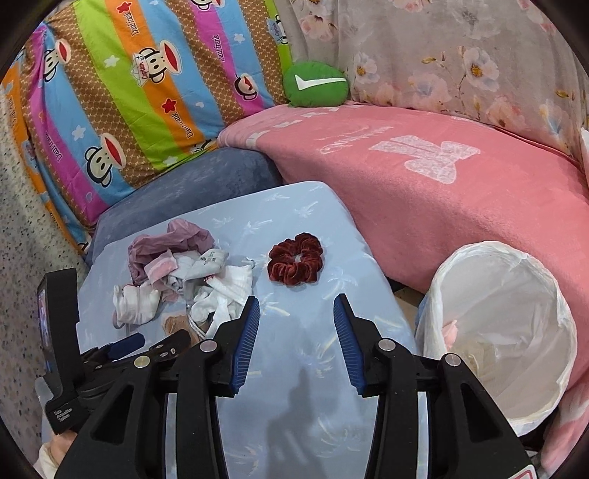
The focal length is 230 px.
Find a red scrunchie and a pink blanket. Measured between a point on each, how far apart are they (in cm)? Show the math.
Red scrunchie: at (285, 270), depth ≈ 27.9 cm
Pink blanket: at (426, 185), depth ≈ 33.2 cm
Offset across the image ≈ 26.9 cm
Depth offset = 33.2 - 27.9 = 5.3 cm
Distance = √(offset across the image² + depth offset²) = √(26.9² + 5.3²) = 27.4 cm
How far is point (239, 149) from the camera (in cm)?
85.6
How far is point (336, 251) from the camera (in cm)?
31.8
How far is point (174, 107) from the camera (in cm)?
73.9
